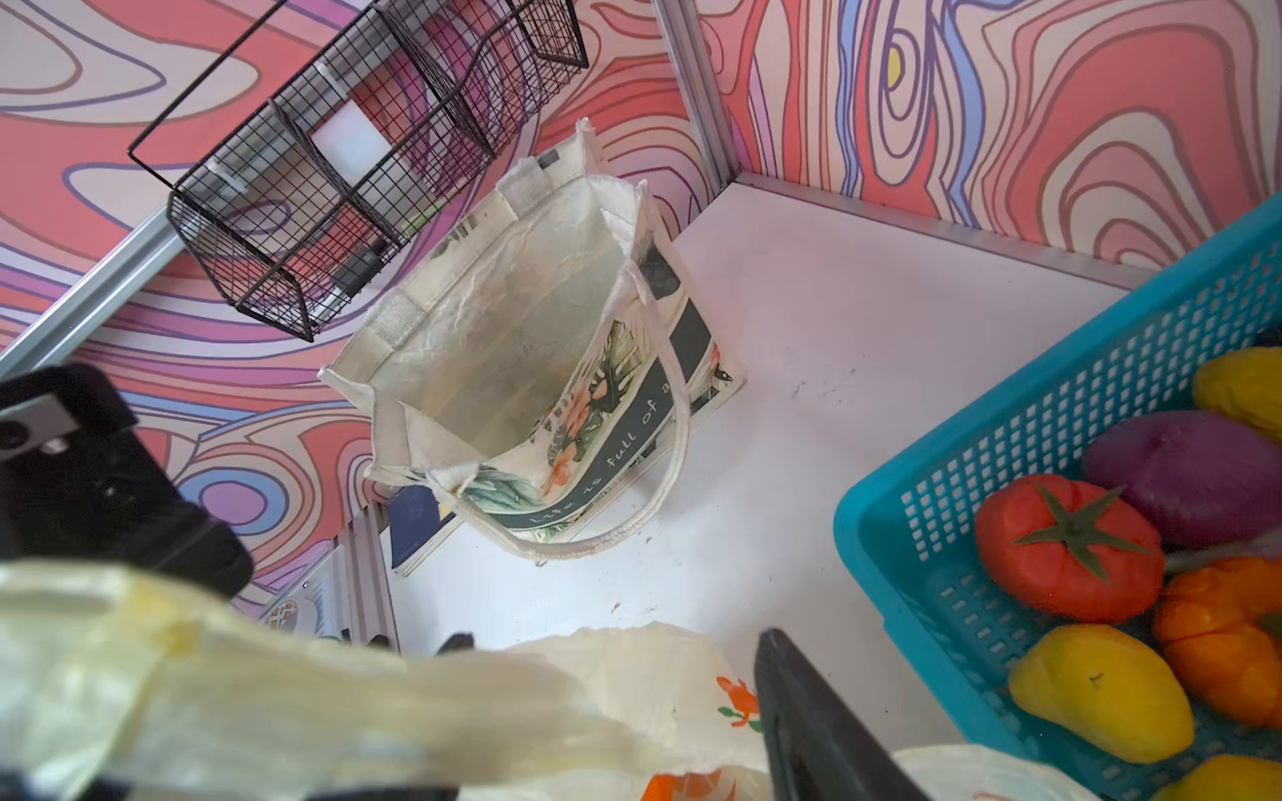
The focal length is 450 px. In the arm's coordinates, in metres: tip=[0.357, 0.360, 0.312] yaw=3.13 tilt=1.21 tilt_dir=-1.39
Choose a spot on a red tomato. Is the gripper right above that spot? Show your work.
Red tomato: pixel (1067, 549)
Spot straight below the gripper: (810, 749)
Offset right in the image ≈ 0.163 m
Offset up in the image ≈ 0.073 m
Image right, in the arm's axes = (cos(yaw), sin(yaw)) = (cos(3.13), sin(3.13)) = (-1.000, 0.012)
Image up, in the arm's axes = (-sin(yaw), cos(yaw)) = (-0.012, -1.000)
Move = offset right × image right + offset up × image up = 0.163 × (-1.000, 0.012) + 0.073 × (-0.012, -1.000) = (-0.164, -0.071) m
New position = tip + move = (0.357, 0.360) + (-0.164, -0.071) = (0.193, 0.289) m
Distance to move = √((-0.164)² + (-0.071)²) = 0.179 m
Lined up (within 0.02 m)? 0.179 ≥ 0.02, so no
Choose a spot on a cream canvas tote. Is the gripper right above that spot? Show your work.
Cream canvas tote: pixel (499, 360)
Spot straight below the gripper: (810, 749)
Offset right in the image ≈ -0.198 m
Offset up in the image ≈ 0.297 m
Image right, in the arm's axes = (cos(yaw), sin(yaw)) = (cos(3.13), sin(3.13)) = (-1.000, 0.012)
Image up, in the arm's axes = (-sin(yaw), cos(yaw)) = (-0.012, -1.000)
Move = offset right × image right + offset up × image up = -0.198 × (-1.000, 0.012) + 0.297 × (-0.012, -1.000) = (0.194, -0.299) m
New position = tip + move = (0.357, 0.360) + (0.194, -0.299) = (0.551, 0.061) m
Distance to move = √(0.194² + (-0.299)²) = 0.356 m
Lined up (within 0.02 m)? 0.356 ≥ 0.02, so no
